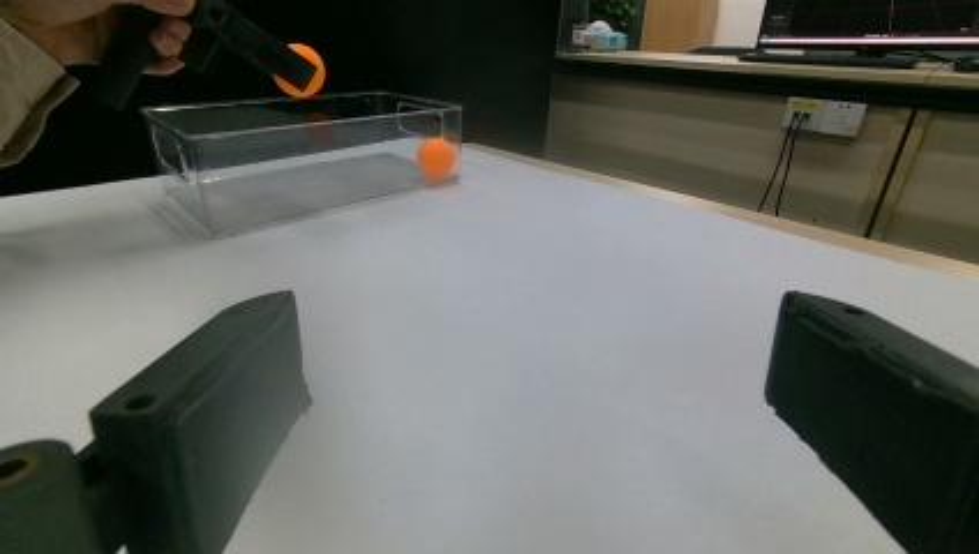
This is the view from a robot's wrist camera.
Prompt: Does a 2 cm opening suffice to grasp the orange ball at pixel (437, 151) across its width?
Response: no

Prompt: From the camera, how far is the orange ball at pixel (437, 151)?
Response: about 49.5 cm

